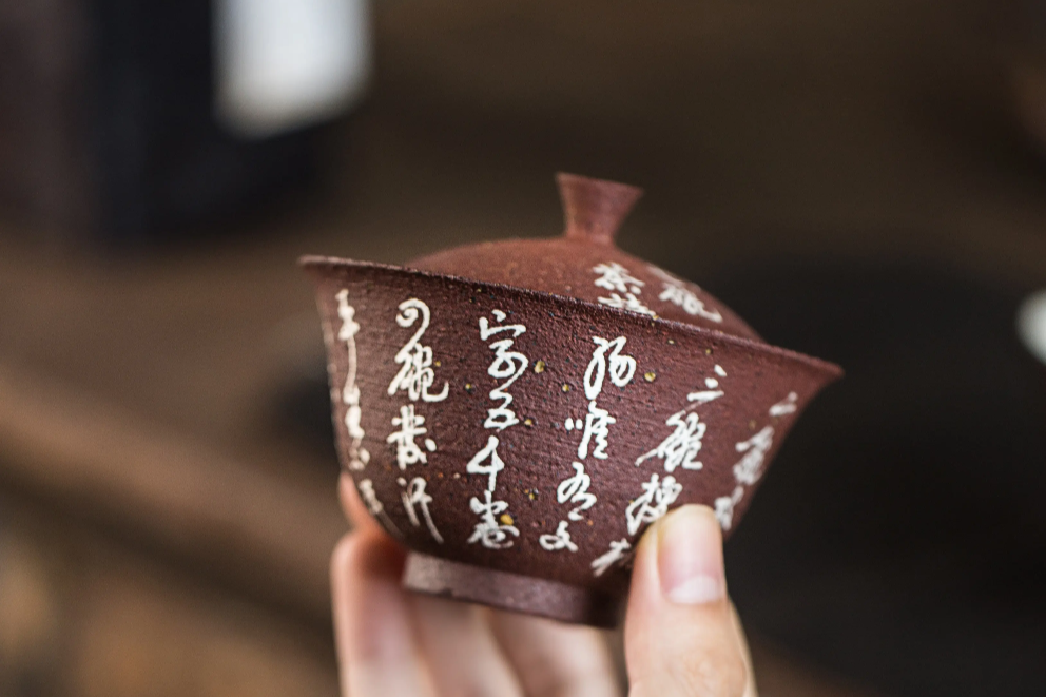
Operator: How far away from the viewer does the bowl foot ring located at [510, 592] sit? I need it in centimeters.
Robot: Around 42.3 centimeters.
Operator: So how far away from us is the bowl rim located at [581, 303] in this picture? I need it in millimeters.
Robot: The bowl rim located at [581, 303] sits about 394 millimeters away.
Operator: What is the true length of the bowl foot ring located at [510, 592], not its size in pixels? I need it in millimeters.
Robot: 36 millimeters end to end.
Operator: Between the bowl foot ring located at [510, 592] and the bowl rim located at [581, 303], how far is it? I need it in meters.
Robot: Around 0.057 meters.
